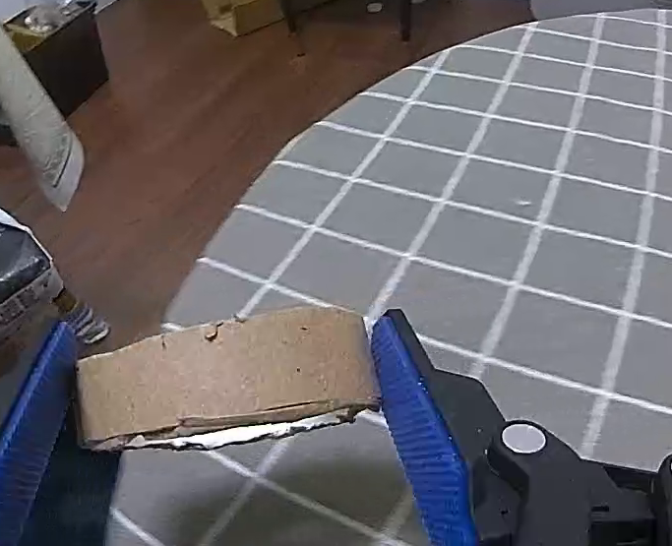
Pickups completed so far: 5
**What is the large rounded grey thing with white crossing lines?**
It is a rug with a grid pattern lying on the floor.

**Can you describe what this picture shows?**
A gripper with blue ridged fingers holds a curved piece of brown cardboard above a grey checked rug on a dark wooden floor.

**Tell me the distance from the viewpoint to pixel (32,49).**
127.0 cm

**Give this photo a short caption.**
Gripper holding a brown cardboard piece

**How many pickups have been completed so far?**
5 pickups

**How far does pixel (581,356) lie from the point of view of this shot?**
18.1 cm

**Looking at this photo, what's the depth of the brown cardboard tape core @ (224,373)?**
10.1 cm

